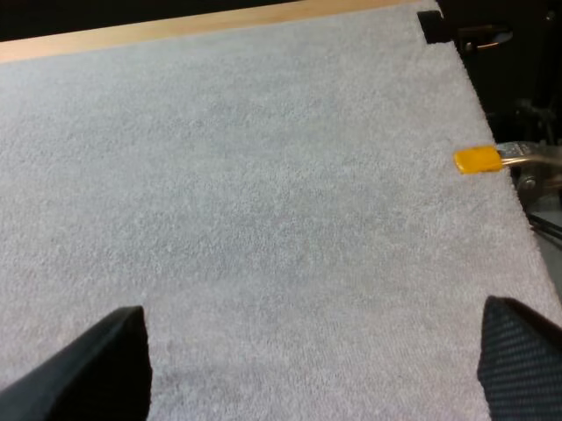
estimated 3D distance, the spot at (490, 221) to the spot at (396, 96):
185mm
more distant of the spot at (396, 96) / the spot at (327, 292):
the spot at (396, 96)
camera distance difference the spot at (435, 129) vs the spot at (490, 221):
84mm
depth to the spot at (344, 393):
328mm
dist the spot at (344, 393) to the spot at (33, 117):
491mm
the spot at (512, 154) ↔ the spot at (327, 292) distance:
211mm
the spot at (33, 117) depth (from camera):
619mm
distance camera to the spot at (512, 154):
461mm
